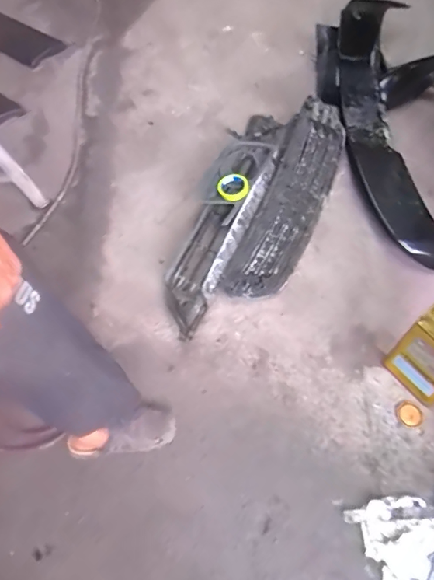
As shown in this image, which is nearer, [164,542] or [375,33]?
[164,542]

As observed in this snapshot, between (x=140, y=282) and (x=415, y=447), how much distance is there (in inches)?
35.30

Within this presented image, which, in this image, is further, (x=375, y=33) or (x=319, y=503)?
(x=375, y=33)

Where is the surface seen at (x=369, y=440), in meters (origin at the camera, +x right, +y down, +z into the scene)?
(0.379, 0.367, 1.092)

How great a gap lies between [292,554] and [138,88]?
1859 mm

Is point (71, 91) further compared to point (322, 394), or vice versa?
point (71, 91)

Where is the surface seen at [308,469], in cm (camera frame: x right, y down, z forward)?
(22.1, 42.6, 106.9)

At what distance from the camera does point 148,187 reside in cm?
159.3

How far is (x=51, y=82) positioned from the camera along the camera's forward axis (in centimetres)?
195.9

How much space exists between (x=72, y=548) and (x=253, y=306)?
2.454 feet

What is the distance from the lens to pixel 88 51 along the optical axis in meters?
2.087

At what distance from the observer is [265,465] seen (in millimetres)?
1087

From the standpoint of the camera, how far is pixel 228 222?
1342mm

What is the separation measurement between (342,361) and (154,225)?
750 millimetres

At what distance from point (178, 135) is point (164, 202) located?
0.353m

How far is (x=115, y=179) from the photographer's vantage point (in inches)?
63.86

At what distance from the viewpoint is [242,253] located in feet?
4.529

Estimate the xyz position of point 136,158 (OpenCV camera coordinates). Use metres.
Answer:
(-0.313, -0.516, 1.692)

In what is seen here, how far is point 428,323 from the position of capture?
99.1 cm

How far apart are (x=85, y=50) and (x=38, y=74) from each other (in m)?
0.301

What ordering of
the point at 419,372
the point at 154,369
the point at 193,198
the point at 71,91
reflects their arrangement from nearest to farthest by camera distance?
1. the point at 419,372
2. the point at 154,369
3. the point at 193,198
4. the point at 71,91

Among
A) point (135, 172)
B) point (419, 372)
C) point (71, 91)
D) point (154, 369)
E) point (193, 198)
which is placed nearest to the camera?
point (419, 372)

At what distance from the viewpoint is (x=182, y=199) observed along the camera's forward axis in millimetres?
1505
